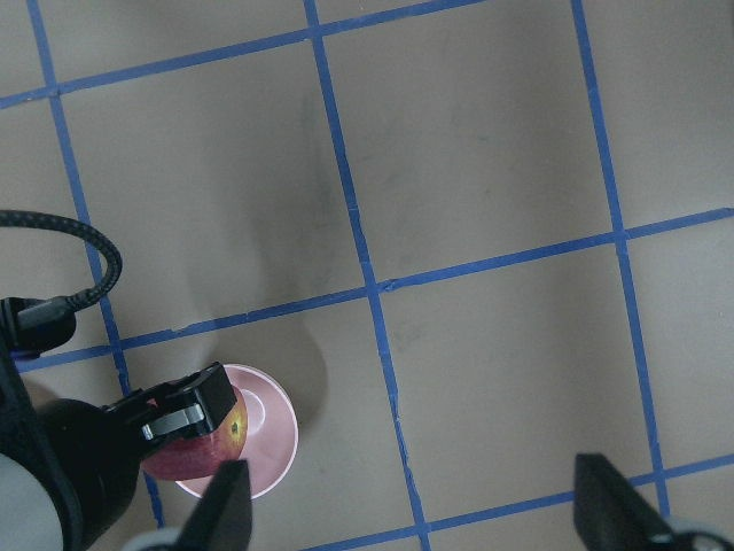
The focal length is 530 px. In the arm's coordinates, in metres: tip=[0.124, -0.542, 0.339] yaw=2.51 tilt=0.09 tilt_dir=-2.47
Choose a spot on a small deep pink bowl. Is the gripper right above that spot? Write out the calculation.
Small deep pink bowl: at (271, 442)
Where the gripper would land: (377, 333)
Offset right in the image ≈ -0.100 m
Offset up in the image ≈ -0.098 m
Image right, in the arm's axes = (cos(yaw), sin(yaw)) = (cos(2.51), sin(2.51)) = (-0.807, 0.590)
Image up, in the arm's axes = (-sin(yaw), cos(yaw)) = (-0.590, -0.807)
Move = offset right × image right + offset up × image up = -0.100 × (-0.807, 0.590) + (-0.098) × (-0.590, -0.807) = (0.139, 0.020) m
New position = tip + move = (0.124, -0.542) + (0.139, 0.020) = (0.263, -0.522) m
Distance to move = √(0.139² + 0.020²) = 0.140 m
Lined up (within 0.02 m)? 0.140 ≥ 0.02, so no
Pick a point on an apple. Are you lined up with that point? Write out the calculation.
Apple: at (231, 433)
Where the gripper would land: (377, 333)
Offset right in the image ≈ -0.107 m
Offset up in the image ≈ -0.052 m
Image right, in the arm's axes = (cos(yaw), sin(yaw)) = (cos(2.51), sin(2.51)) = (-0.807, 0.590)
Image up, in the arm's axes = (-sin(yaw), cos(yaw)) = (-0.590, -0.807)
Move = offset right × image right + offset up × image up = -0.107 × (-0.807, 0.590) + (-0.052) × (-0.590, -0.807) = (0.117, -0.021) m
New position = tip + move = (0.124, -0.542) + (0.117, -0.021) = (0.241, -0.563) m
Distance to move = √(0.117² + (-0.021)²) = 0.119 m
Lined up (within 0.02 m)? 0.119 ≥ 0.02, so no
